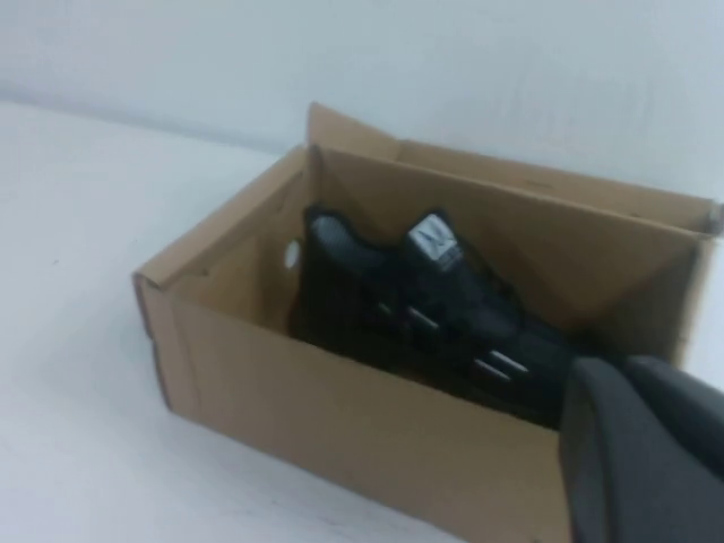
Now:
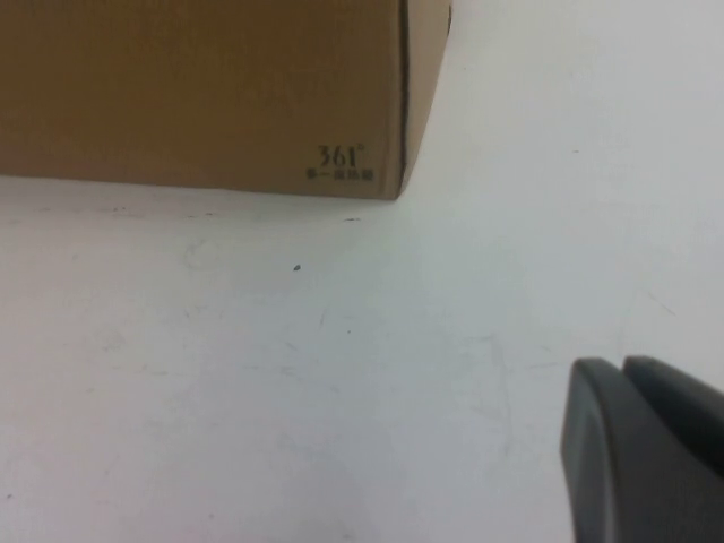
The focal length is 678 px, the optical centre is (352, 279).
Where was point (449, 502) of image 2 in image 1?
out of view
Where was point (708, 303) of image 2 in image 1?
out of view
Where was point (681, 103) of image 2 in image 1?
out of view
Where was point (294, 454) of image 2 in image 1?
out of view
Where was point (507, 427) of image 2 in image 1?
out of view
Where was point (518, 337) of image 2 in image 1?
out of view
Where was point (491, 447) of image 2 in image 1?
out of view
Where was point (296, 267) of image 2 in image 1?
out of view
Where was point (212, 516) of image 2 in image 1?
out of view
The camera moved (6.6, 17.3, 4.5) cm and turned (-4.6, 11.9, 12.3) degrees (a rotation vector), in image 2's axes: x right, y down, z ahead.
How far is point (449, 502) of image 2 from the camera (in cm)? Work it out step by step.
Same point in image 1: out of view, so can't triangulate
Depth by eye: about 24.0 cm
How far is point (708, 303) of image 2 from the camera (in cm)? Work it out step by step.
Same point in image 1: out of view, so can't triangulate
Depth by eye: about 30.6 cm
